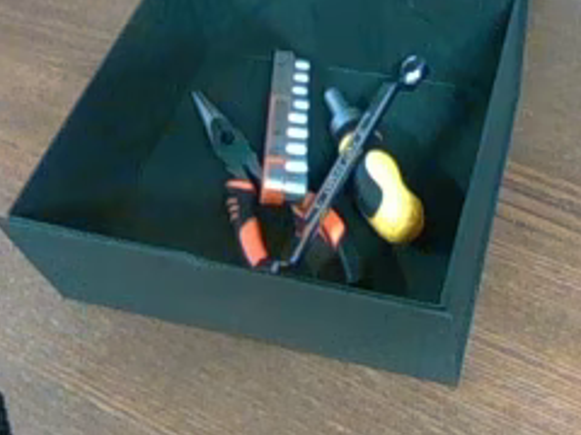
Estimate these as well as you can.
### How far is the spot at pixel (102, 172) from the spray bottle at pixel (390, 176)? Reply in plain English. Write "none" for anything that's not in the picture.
none

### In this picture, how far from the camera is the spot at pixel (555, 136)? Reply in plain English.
The spot at pixel (555, 136) has a depth from the camera of 16.7 inches.

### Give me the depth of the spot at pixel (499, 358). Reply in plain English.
The range from the camera to the spot at pixel (499, 358) is 14.4 inches.

